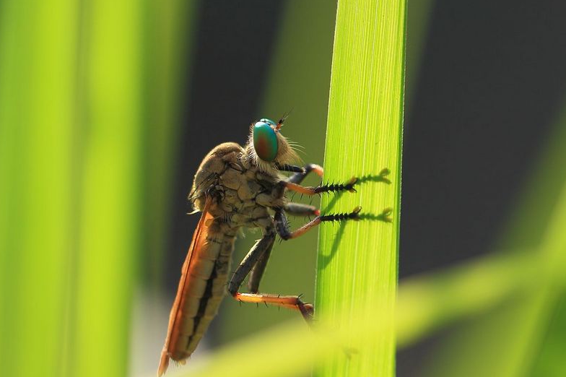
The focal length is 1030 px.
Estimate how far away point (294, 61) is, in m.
0.073
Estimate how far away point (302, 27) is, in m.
0.074
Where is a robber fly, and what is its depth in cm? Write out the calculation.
Position in the image: (220, 222)
Edges: (160, 375), (282, 118)
Span in pixels = sqrt((282 - 160)^2 + (375 - 118)^2) = 284 px
Real span: about 2.2 cm
Distance = focal length * real span / span in pixels = 1030 * 2.2 / 284 = 8.0 cm
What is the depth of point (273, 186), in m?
0.080
